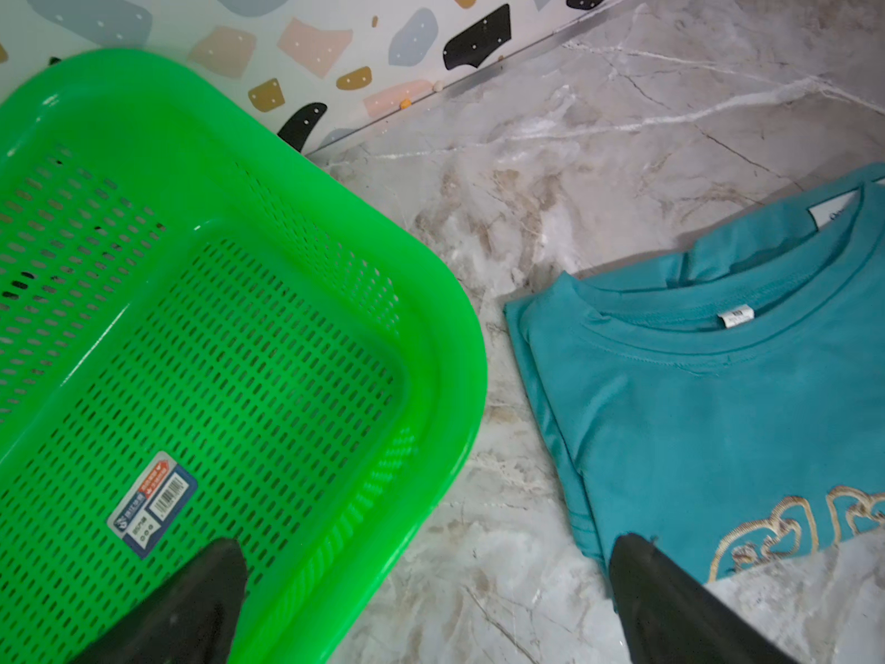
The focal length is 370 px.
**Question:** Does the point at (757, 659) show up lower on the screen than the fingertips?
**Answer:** Yes

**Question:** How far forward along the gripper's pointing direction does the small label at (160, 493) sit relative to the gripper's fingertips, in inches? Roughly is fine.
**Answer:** About 4 in

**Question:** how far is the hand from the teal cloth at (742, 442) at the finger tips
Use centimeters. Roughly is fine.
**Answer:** About 22 cm

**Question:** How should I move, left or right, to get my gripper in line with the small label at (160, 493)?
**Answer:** Left

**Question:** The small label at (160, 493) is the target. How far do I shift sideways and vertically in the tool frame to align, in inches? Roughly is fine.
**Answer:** Left: 7 in / down: 4 in

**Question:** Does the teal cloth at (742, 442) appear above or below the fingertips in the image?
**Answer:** Above

